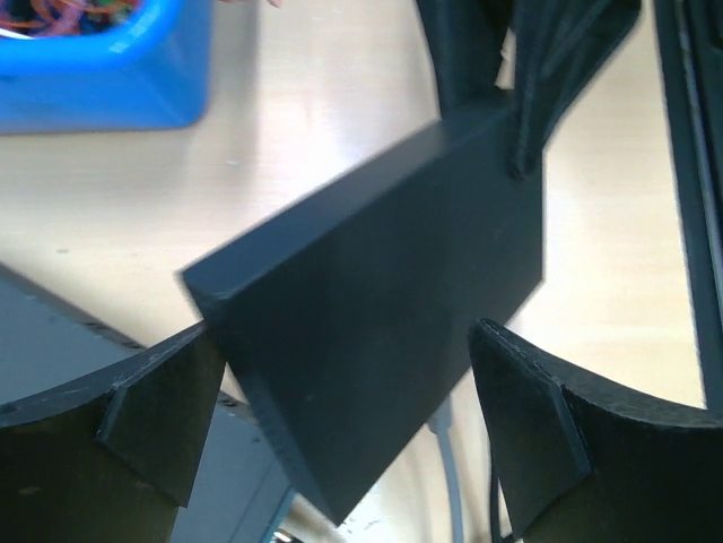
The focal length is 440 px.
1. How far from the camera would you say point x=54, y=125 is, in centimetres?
I'd say 32.6 cm.
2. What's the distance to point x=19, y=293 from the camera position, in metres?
I'd say 0.282 m.
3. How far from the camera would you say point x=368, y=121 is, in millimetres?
It's about 344 mm away.
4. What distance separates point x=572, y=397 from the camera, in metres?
Estimated at 0.081 m.
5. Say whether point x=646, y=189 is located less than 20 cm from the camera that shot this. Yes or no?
no
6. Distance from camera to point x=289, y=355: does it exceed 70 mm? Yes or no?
yes
